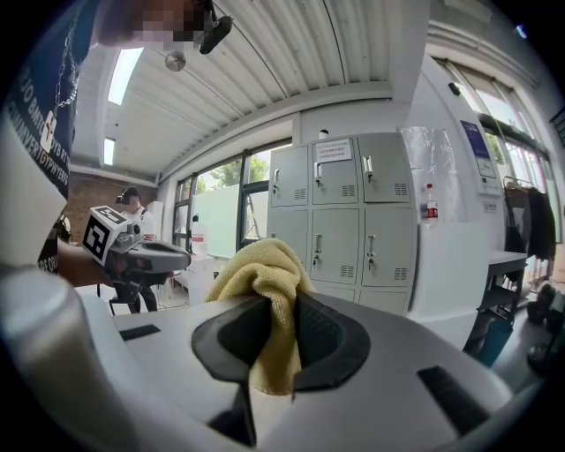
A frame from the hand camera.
Operator: What is the depth value of the spot at pixel (192, 129)?
A: 44.5 centimeters B: 179.1 centimeters C: 89.2 centimeters
Robot: B
Operator: I'd like the distance from the camera to the yellow cloth located at (263, 274).
A: 14.5 centimeters B: 9.0 centimeters
Robot: B
Operator: Is it the case that the spot at pixel (164, 272) lies farther from the camera than the spot at pixel (297, 125)?
A: Yes B: No
Robot: B
Operator: What's the range from the camera to the spot at pixel (282, 184)?
A: 147.6 centimeters B: 90.1 centimeters C: 33.6 centimeters D: 55.0 centimeters
Robot: B
